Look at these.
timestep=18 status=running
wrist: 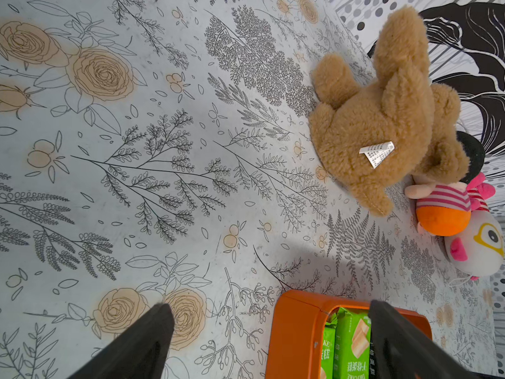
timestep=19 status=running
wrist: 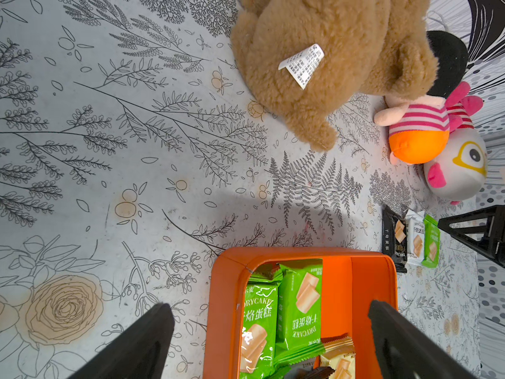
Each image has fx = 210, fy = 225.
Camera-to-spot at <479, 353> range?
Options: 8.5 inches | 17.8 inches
17.8 inches
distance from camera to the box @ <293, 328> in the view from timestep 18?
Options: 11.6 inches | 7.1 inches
7.1 inches
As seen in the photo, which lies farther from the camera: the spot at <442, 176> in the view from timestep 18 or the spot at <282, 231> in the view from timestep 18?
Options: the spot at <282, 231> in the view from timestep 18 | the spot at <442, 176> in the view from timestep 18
the spot at <442, 176> in the view from timestep 18
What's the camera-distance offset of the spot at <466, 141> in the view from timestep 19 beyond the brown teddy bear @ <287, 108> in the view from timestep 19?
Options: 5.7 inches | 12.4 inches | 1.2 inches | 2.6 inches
5.7 inches
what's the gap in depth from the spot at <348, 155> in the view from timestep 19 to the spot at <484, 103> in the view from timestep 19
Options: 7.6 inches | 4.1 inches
7.6 inches
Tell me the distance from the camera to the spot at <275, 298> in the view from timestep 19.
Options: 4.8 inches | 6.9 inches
6.9 inches
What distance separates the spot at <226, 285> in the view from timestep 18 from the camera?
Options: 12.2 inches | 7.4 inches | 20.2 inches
7.4 inches
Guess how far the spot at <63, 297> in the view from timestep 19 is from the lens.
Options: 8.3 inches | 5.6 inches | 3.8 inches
5.6 inches
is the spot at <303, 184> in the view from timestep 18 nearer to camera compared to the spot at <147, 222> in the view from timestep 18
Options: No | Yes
No
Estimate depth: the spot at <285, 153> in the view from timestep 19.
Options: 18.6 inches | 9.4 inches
9.4 inches
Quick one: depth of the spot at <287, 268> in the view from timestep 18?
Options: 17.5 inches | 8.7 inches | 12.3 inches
8.7 inches
